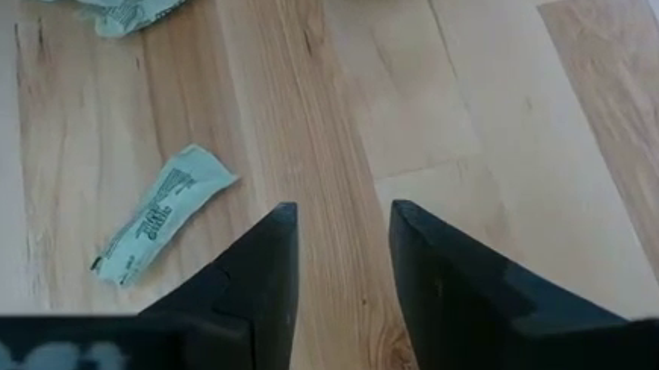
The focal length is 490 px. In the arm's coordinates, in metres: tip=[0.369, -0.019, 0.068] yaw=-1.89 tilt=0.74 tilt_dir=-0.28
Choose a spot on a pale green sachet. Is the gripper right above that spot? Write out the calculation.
Pale green sachet: at (196, 176)
Going straight down, the gripper lands at: (341, 267)
Offset right in the picture ~ -0.054 m
Offset up in the picture ~ 0.033 m
Picture right, in the arm's axes = (cos(yaw), sin(yaw)) = (cos(-1.89), sin(-1.89)) = (-0.314, -0.949)
Picture up, in the arm's axes = (-sin(yaw), cos(yaw)) = (0.949, -0.314)
Move = offset right * picture right + offset up * picture up = -0.054 * (-0.314, -0.949) + 0.033 * (0.949, -0.314) = (0.048, 0.041) m
Goal = tip + move = (0.369, -0.019) + (0.048, 0.041) = (0.417, 0.022) m
Distance to move = sqrt(0.048**2 + 0.041**2) = 0.063 m
Lined up (within 0.02 m)? 0.063 >= 0.02, so no
